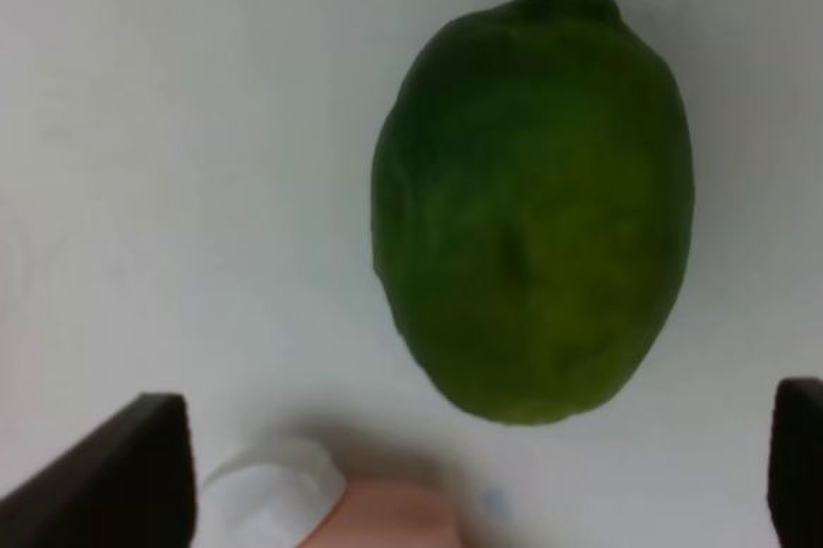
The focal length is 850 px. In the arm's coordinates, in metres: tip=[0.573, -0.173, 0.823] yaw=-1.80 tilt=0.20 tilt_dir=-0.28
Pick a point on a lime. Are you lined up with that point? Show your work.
Lime: pixel (537, 201)
Where the gripper would land: (472, 328)
Error right in the image ≈ 0.013 m
Error up in the image ≈ 0.026 m
Image right, in the arm's axes = (cos(yaw), sin(yaw)) = (cos(-1.80), sin(-1.80)) = (-0.227, -0.974)
Image up, in the arm's axes = (-sin(yaw), cos(yaw)) = (0.974, -0.227)
Move = error right × image right + error up × image up = 0.013 × (-0.227, -0.974) + 0.026 × (0.974, -0.227) = (0.022, -0.019) m
Goal = tip + move = (0.573, -0.173) + (0.022, -0.019) = (0.595, -0.192) m
Length of the move = √(0.022² + (-0.019)²) = 0.029 m
Lined up (within 0.02 m)? 0.029 ≥ 0.02, so no
